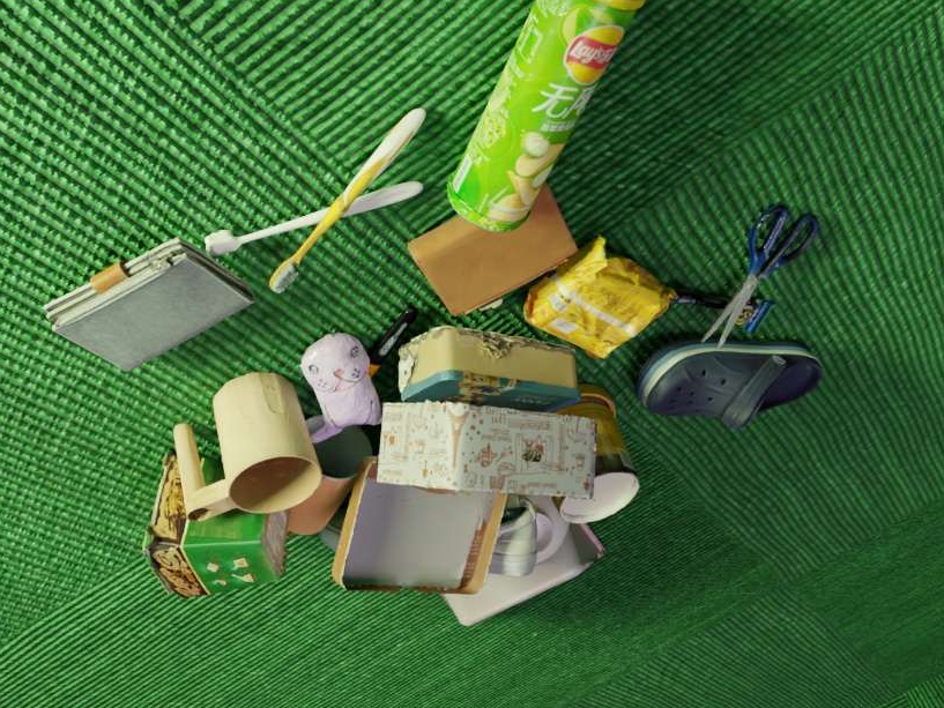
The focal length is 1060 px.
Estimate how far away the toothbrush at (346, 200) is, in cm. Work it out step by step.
Opposite edges: (422, 108), (272, 290)
Real size parallel to the image plane ~ 18.5 cm
Size in pixels = sqrt((422 - 272)**2 + (290 - 108)**2) = 236 px
Depth = focal length * real size / size in pixels = 1060 * 18.5 / 236 = 83.1 cm
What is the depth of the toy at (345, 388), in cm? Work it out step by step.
Opposite edges: (325, 335), (348, 427)
Real size parallel to the image plane ~ 8.8 cm
Size in pixels = sqrt((348 - 325)**2 + (427 - 335)**2) = 95 px
Depth = focal length * real size / size in pixels = 1060 * 8.8 / 95 = 98.2 cm
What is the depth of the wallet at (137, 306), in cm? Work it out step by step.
Opposite edges: (74, 343), (220, 264)
Real size parallel to the image plane ~ 13.3 cm
Size in pixels = sqrt((220 - 74)**2 + (343 - 264)**2) = 166 px
Depth = focal length * real size / size in pixels = 1060 * 13.3 / 166 = 84.9 cm
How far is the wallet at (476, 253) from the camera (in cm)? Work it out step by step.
Opposite edges: (429, 282), (562, 215)
Real size parallel to the image plane ~ 13.2 cm
Size in pixels = sqrt((562 - 429)**2 + (282 - 215)**2) = 149 px
Depth = focal length * real size / size in pixels = 1060 * 13.2 / 149 = 93.9 cm
